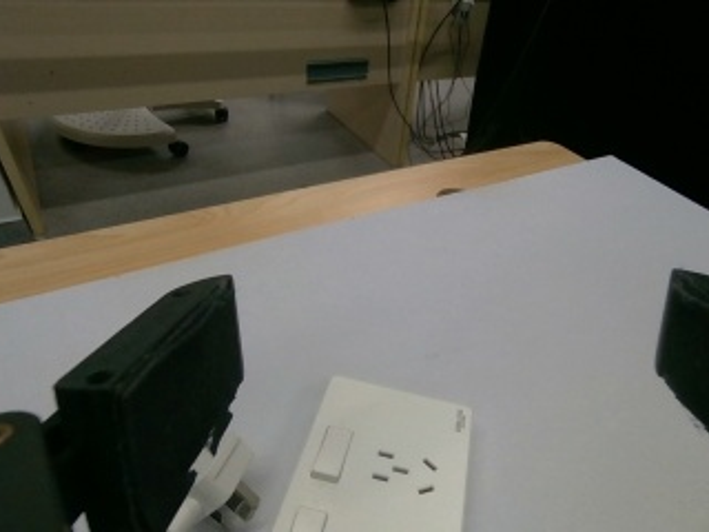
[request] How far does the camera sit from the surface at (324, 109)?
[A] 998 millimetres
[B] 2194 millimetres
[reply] [B]
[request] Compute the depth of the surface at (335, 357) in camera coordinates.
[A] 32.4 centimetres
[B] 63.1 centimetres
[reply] [A]
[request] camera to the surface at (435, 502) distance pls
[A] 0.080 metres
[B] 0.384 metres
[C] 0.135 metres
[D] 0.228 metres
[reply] [D]
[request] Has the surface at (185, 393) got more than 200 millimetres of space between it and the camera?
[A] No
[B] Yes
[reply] [A]
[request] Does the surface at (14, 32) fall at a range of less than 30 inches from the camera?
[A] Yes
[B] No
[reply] [B]
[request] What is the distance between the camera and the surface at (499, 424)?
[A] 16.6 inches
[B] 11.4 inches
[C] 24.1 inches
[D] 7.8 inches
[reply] [B]
